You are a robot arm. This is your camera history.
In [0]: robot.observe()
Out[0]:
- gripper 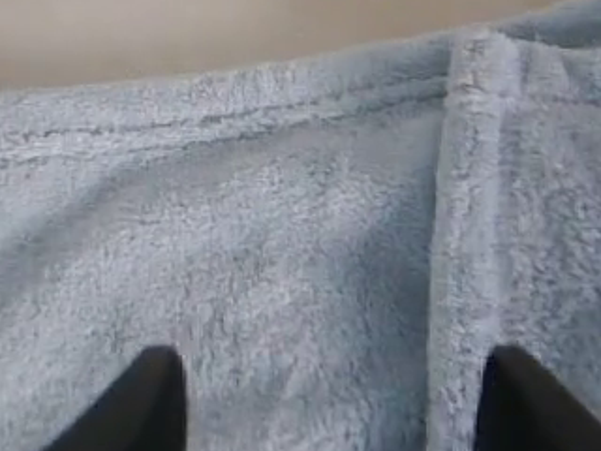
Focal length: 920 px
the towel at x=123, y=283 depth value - 238 millimetres
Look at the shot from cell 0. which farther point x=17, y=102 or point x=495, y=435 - point x=17, y=102
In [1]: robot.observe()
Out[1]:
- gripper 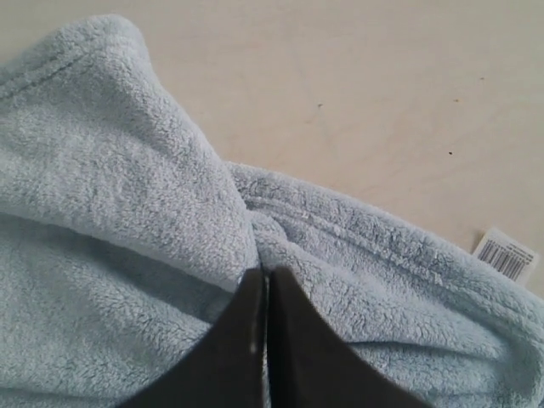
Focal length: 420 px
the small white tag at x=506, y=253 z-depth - 220 millimetres
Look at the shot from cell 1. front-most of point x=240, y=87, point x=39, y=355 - point x=39, y=355
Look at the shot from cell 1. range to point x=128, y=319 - 184 millimetres
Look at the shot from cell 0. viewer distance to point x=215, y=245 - 244 millimetres
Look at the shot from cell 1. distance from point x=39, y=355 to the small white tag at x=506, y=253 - 230 millimetres
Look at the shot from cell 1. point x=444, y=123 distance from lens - 240 millimetres
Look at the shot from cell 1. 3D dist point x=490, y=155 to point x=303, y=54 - 121 millimetres
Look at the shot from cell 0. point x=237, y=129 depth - 263 millimetres
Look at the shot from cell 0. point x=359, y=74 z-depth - 270 millimetres
